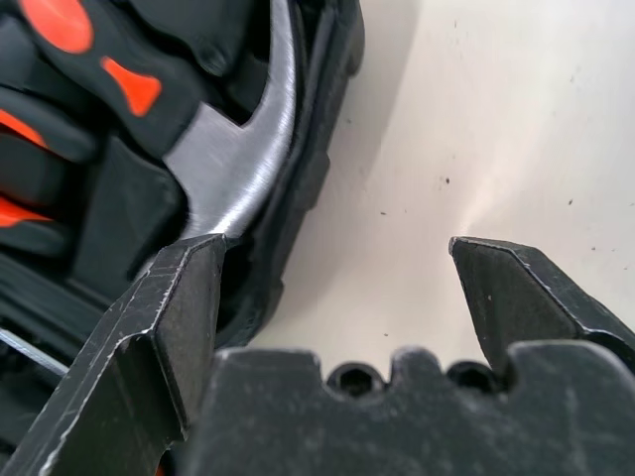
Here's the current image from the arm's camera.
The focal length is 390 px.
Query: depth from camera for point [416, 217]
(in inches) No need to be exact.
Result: 5 in.
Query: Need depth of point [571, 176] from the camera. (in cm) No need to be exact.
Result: 11 cm.
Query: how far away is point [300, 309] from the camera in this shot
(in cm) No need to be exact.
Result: 13 cm.
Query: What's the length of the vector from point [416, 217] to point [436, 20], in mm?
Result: 62 mm.
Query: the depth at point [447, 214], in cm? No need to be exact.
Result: 12 cm.
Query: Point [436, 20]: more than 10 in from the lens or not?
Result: Nope.
